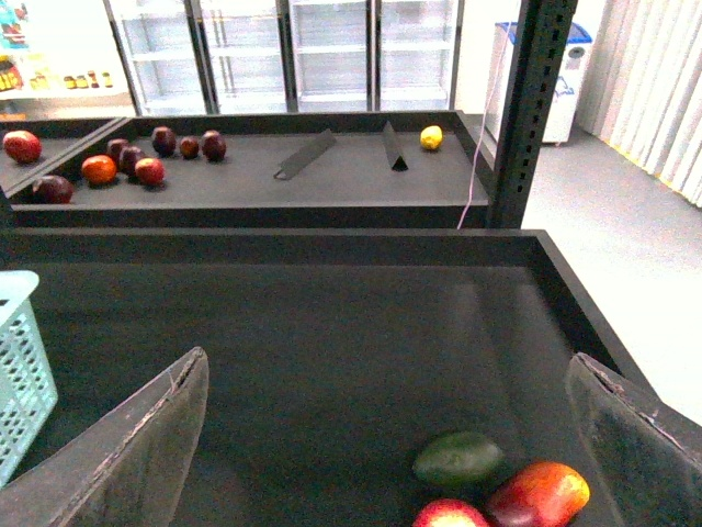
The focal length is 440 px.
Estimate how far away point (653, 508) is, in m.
0.075
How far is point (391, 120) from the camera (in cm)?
151.5
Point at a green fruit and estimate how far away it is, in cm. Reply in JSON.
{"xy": [460, 459], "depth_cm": 46.2}
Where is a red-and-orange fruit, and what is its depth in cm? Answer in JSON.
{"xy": [538, 495], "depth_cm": 41.5}
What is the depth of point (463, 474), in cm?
45.8
